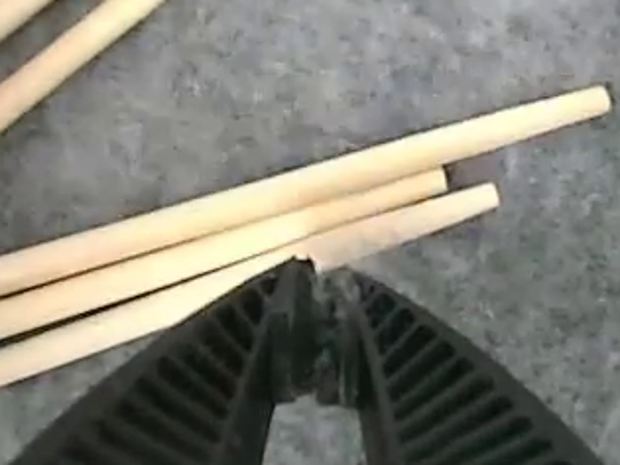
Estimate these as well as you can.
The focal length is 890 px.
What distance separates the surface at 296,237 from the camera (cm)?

13.6

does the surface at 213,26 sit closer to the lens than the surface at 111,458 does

nope

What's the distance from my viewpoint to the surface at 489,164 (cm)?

13.6

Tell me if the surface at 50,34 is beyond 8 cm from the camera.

yep

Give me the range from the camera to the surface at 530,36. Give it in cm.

13.5

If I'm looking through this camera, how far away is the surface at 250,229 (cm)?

13.7

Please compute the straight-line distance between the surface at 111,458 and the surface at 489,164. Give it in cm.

7.1

